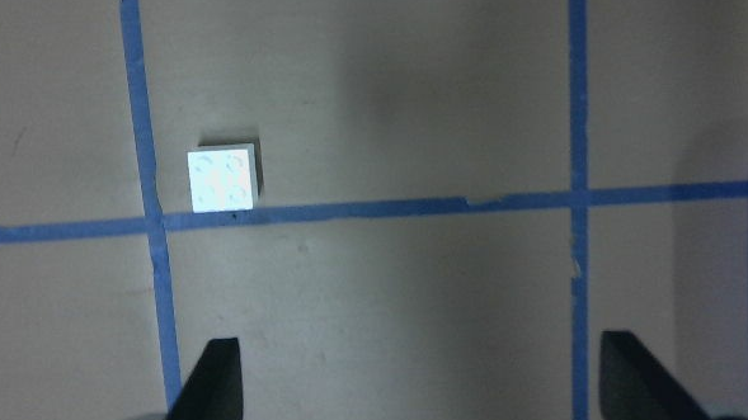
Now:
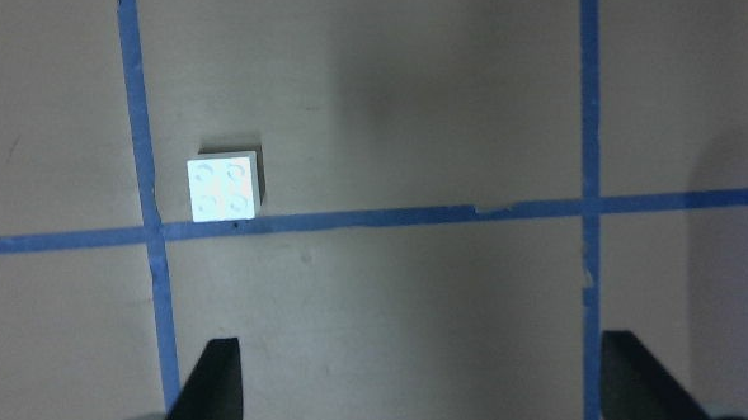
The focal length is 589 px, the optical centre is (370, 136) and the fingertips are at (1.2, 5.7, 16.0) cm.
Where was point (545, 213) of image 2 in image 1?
[534, 205]
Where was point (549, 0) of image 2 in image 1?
out of view
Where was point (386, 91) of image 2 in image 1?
[383, 86]
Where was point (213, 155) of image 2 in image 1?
[213, 147]
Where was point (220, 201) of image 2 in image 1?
[219, 192]
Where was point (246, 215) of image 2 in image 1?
[244, 205]
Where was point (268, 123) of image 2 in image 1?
[266, 116]
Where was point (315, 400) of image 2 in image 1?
[311, 386]
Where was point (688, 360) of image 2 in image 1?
[675, 350]
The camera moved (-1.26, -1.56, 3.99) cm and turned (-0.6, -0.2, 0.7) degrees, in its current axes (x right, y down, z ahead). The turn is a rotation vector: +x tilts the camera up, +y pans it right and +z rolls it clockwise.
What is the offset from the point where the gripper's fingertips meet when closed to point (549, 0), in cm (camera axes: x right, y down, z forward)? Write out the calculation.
In image 1: out of view, so can't triangulate
Depth by eye ≈ 31.0 cm
Right of the camera = (x − centre x) × depth / focal length = (549 − 370) × 31.0 / 589 = 9.4 cm
Down from the camera = (y − centre y) × depth / focal length = (0 − 136) × 31.0 / 589 = -7.2 cm
Offset = (right, down, depth) − fingertips = (9.4, -7.2, 31.0) − (1.2, 5.7, 16.0) = (8.2, -12.9, 15.0) cm
Would the fingertips close on that exact spot? no
